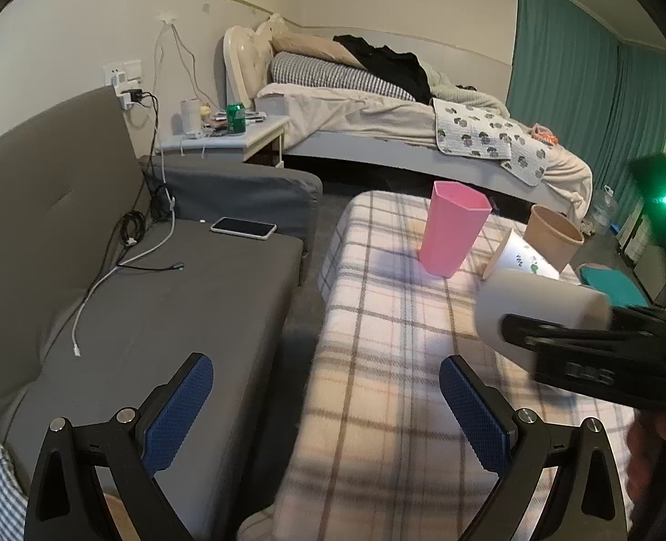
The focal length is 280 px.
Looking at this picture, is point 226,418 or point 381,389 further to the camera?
point 226,418

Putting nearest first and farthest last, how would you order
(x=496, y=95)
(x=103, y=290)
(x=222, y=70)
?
(x=103, y=290), (x=222, y=70), (x=496, y=95)

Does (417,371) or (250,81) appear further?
(250,81)

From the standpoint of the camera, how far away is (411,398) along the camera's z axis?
19.4 centimetres

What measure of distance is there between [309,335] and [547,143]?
1.632 m

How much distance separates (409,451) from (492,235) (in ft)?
1.182

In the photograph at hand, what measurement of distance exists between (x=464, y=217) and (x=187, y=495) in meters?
0.475

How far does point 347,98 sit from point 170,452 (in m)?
1.421

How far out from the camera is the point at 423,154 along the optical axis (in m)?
1.234

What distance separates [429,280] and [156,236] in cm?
68.9

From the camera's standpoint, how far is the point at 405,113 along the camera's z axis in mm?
1162

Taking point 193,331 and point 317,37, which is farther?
point 317,37

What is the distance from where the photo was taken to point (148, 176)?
651 mm

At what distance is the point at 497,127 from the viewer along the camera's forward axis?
1118mm

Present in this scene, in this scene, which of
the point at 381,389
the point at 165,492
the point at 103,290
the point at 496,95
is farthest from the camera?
the point at 496,95

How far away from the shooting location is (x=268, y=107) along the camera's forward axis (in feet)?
3.971

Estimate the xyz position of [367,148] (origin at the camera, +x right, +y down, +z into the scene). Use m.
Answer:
(0.169, -0.595, 1.265)

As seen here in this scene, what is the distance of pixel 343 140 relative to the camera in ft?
4.140

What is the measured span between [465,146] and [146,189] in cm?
134.1

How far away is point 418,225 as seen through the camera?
1.291 ft

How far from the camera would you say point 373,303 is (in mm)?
269

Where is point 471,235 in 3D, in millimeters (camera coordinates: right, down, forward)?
(147, -38, 270)

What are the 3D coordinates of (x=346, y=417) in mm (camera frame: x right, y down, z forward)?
(10, 105, 180)
